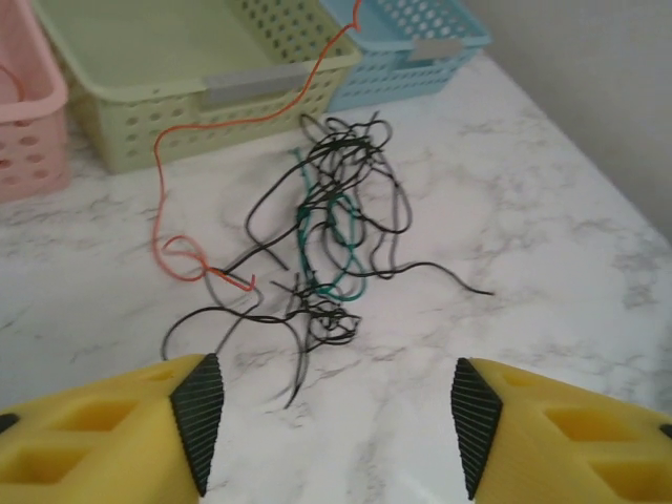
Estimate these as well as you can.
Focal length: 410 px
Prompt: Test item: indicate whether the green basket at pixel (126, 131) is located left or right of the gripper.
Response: left

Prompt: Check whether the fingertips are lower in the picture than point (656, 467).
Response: no

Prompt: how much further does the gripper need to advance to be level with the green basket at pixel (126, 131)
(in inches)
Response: 7.4

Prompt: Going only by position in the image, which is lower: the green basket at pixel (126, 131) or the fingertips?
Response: the fingertips

